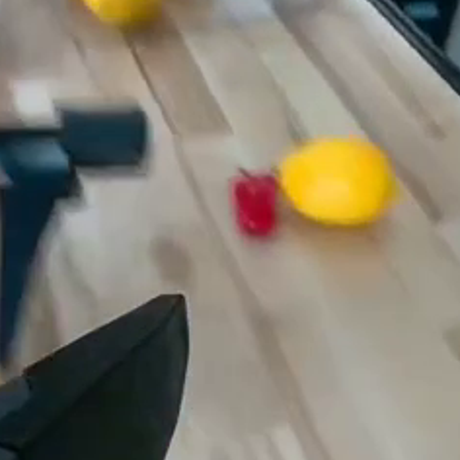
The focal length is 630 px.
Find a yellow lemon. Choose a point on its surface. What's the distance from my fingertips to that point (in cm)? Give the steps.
Where the fingertips would meet: pixel (380, 328), depth ≈ 11.0 cm
Yellow lemon: pixel (338, 180), depth ≈ 35.0 cm
Ahead = object depth - fingertip depth = 35.0 - 11.0 = 24.0 cm
Right of the fingertips ≈ -0.1 cm
Down from the fingertips ≈ -4.0 cm
Straight-line distance = sqrt(ahead^2 + right^2 + down^2) = sqrt(24.0^2 + (-0.1)^2 + (-4.0)^2) = 24.3 cm
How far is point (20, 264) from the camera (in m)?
0.234
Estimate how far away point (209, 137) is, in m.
0.424
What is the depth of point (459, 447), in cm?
28.8
